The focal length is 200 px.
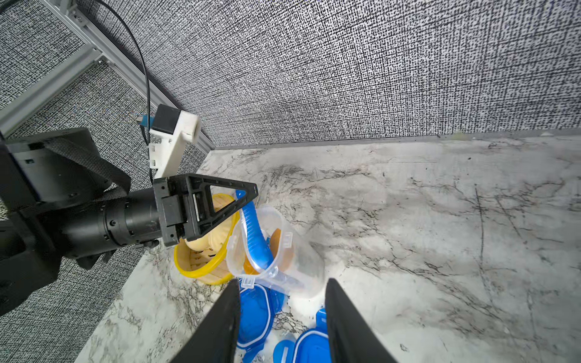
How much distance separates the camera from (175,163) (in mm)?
227

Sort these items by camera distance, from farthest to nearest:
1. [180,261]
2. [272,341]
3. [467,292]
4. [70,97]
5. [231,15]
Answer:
[70,97] → [180,261] → [231,15] → [272,341] → [467,292]

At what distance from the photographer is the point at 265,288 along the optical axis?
339mm

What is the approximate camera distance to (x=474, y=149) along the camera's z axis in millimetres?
306

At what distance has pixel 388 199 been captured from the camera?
0.333m

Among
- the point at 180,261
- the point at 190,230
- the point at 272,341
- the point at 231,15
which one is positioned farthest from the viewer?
the point at 180,261

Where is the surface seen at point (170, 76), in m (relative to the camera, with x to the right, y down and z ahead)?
(-0.319, -0.264, 0.575)

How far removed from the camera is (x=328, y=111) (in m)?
0.416

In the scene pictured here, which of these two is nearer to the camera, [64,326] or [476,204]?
[476,204]

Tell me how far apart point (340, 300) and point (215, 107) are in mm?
610

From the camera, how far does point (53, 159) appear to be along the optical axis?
0.161m

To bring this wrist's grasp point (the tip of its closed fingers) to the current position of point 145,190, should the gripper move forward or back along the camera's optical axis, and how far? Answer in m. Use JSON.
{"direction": "forward", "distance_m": 0.118}

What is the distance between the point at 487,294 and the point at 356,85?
30.9 centimetres

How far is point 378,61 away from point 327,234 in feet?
0.876

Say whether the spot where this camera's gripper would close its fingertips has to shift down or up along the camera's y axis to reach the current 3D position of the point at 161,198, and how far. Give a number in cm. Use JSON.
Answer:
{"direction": "up", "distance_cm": 3.0}

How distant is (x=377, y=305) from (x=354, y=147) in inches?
10.09

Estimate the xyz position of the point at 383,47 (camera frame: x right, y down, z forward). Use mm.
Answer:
(141, -169, 285)

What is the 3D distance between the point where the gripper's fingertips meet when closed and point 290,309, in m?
0.258

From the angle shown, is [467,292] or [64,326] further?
[64,326]

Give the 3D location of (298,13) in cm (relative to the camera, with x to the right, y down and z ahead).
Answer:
(2.4, -22.8, 30.4)

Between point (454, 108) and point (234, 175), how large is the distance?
0.512 metres

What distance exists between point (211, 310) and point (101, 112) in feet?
2.346

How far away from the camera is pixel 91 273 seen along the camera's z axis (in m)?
0.562

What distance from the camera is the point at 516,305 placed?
0.205 metres

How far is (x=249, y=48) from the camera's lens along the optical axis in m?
0.389

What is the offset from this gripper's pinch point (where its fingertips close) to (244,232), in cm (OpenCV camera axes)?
(-4.3, 0.8, 13.1)

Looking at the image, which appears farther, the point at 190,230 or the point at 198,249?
the point at 198,249
